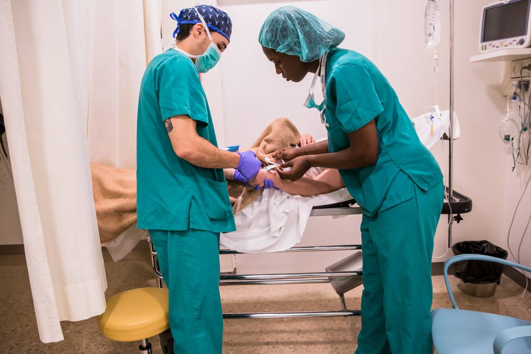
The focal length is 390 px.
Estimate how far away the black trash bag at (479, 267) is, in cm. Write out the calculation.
Edge pixels: (453, 252), (507, 252)
True size ~ 31.6 cm
Apparent size = 507 - 453 = 54 px
Depth = focal length * true size / apparent size = 390 * 31.6 / 54 = 228.2 cm
